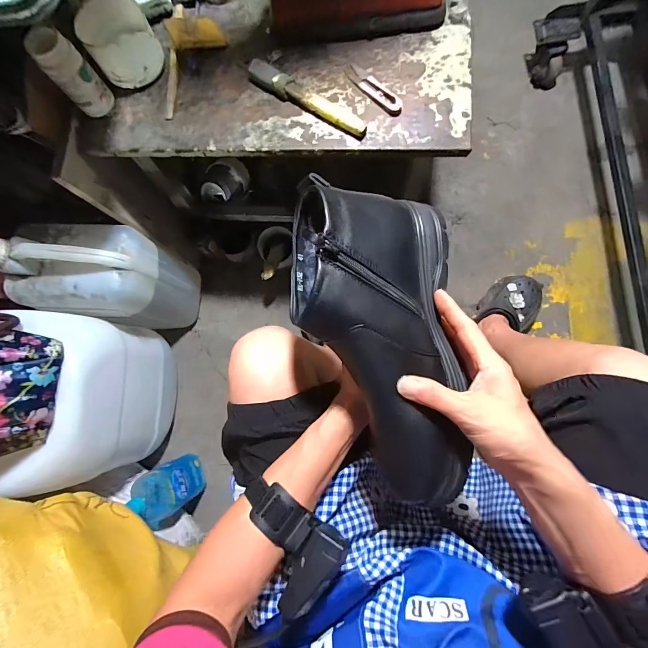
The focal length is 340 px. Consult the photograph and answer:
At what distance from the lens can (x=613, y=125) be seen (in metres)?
0.689

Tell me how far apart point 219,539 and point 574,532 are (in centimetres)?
27.4

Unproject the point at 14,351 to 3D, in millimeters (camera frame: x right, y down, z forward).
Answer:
(-408, 36, 448)

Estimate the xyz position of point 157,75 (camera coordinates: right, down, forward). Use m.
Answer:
(-0.234, -0.348, 0.476)

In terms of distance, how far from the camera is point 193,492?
706 mm

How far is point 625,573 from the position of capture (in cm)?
23.0

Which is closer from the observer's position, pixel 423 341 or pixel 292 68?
pixel 423 341

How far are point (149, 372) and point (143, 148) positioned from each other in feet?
1.311

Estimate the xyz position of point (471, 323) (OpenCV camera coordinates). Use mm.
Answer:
(122, 0, 280)

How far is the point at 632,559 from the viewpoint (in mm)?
230

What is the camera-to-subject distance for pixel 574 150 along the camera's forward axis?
79.3cm

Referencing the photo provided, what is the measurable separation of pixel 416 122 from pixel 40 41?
45.8 cm

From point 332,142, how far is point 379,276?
0.277 m

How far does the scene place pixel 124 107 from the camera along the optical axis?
1.582 feet

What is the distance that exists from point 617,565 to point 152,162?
2.355ft

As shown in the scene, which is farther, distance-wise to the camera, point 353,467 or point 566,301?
point 566,301

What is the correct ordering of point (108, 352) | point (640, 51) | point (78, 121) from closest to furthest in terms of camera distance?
point (78, 121) → point (108, 352) → point (640, 51)

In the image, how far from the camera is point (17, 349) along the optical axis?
0.454m

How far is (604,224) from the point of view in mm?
778

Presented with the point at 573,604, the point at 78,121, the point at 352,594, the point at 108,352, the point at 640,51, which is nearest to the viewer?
the point at 573,604

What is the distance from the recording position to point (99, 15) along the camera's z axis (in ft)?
1.410

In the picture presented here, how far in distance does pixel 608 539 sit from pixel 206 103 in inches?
24.85

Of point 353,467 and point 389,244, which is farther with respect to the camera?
point 353,467
